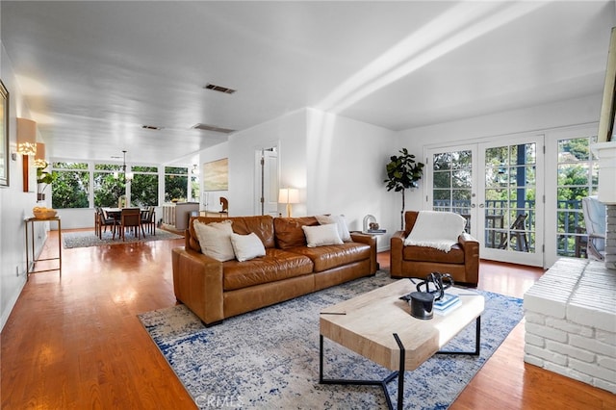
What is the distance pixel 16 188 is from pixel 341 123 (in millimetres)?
4499

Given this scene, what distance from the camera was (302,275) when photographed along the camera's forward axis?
314 cm

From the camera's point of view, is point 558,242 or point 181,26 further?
point 558,242

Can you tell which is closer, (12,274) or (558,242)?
(12,274)

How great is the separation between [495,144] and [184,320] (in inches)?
208

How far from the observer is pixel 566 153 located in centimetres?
436

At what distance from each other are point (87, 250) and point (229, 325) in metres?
5.13

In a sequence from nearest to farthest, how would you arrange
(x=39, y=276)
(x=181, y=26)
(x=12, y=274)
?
(x=181, y=26) → (x=12, y=274) → (x=39, y=276)

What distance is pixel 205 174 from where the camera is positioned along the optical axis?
28.8 feet

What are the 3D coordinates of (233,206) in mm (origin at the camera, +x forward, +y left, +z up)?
(6914, 1742, -34)

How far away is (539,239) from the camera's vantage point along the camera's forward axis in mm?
4590

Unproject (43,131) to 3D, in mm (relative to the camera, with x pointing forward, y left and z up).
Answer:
(6246, 5572, 1553)

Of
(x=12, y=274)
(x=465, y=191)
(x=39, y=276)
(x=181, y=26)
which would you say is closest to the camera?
(x=181, y=26)

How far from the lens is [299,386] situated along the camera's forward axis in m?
1.72

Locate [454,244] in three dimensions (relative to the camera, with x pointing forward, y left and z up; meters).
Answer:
(3.68, -1.82, -0.50)

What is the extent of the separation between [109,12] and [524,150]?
5.61 meters

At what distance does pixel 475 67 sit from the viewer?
3.24 metres

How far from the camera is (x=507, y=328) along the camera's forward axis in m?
2.49

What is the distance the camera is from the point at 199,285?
2.49 meters

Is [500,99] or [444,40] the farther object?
[500,99]

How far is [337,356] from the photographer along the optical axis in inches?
80.0

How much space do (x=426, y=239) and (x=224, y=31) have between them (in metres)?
3.31

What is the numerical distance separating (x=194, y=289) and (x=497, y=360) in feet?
7.78
